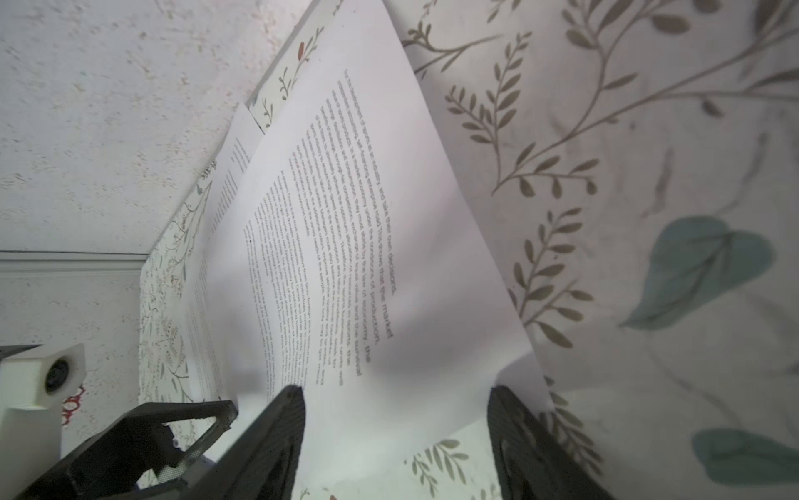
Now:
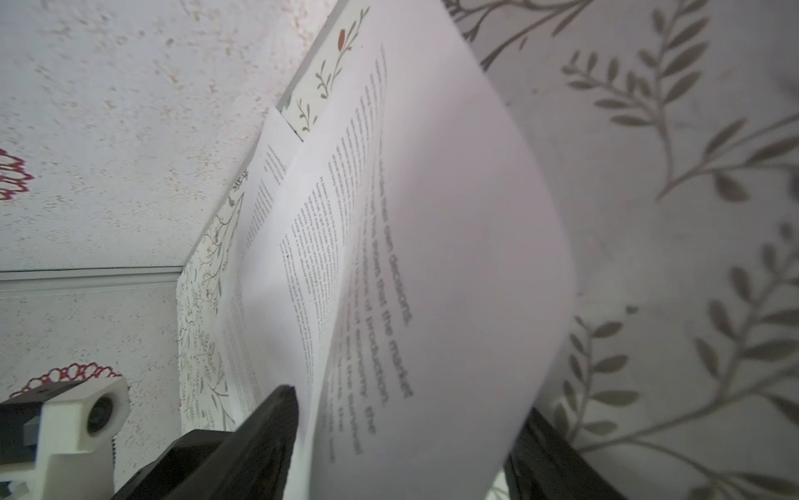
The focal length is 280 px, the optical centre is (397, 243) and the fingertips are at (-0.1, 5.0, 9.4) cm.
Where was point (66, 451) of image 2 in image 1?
[22, 405]
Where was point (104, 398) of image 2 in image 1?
[62, 360]
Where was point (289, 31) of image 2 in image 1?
[259, 36]
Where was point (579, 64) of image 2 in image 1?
[455, 95]
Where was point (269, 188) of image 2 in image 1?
[234, 177]
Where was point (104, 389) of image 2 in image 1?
[63, 351]
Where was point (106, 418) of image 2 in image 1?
[62, 380]
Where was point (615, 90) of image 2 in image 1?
[473, 116]
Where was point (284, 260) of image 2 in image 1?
[246, 244]
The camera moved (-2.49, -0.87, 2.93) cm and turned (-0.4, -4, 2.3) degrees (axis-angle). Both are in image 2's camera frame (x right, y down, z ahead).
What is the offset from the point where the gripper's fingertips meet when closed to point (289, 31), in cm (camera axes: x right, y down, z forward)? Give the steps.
Match in image 1: (259, 36)
Lens distortion: small
Without the rotation = (259, 36) rotated by (0.4, 4, -2.3) degrees = (274, 45)
Disparity in x = 274 - 289 = -15 px
Pixels from centre = 274 - 397 = -123 px
Depth = (focal length * move right - pixels from centre * move ahead) / disparity = (280 * (-2.49) - (-123) * 2.93) / (-15) = (-697.2 - (-360.39)) / (-15) = -336.81 / (-15) = 22.5 cm
Right of the camera ≈ -8.7 cm
Down from the camera ≈ -16.0 cm
From the fingertips = (right, down, depth) - fingertips = (-8.7, -16.0, 22.5) - (-0.1, 5.0, 9.4) = (-8.6, -21.0, 13.1) cm
Is that point where the fingertips would close? no
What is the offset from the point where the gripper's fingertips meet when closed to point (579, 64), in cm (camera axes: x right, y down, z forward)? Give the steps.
Match in image 1: (455, 95)
Lens distortion: small
Without the rotation = (455, 95) rotated by (0.4, 4, -2.3) degrees = (470, 87)
Disparity in x = 470 - 579 = -109 px
Pixels from centre = 470 - 397 = 73 px
Depth = (focal length * move right - pixels from centre * move ahead) / disparity = (280 * (-2.49) - 73 * 2.93) / (-109) = (-697.2 - 213.89) / (-109) = -911.09 / (-109) = 8.4 cm
Right of the camera ≈ 5.5 cm
Down from the camera ≈ -5.0 cm
From the fingertips = (right, down, depth) - fingertips = (5.5, -5.0, 8.4) - (-0.1, 5.0, 9.4) = (5.6, -10.0, -1.0) cm
Is that point where the fingertips would close? no
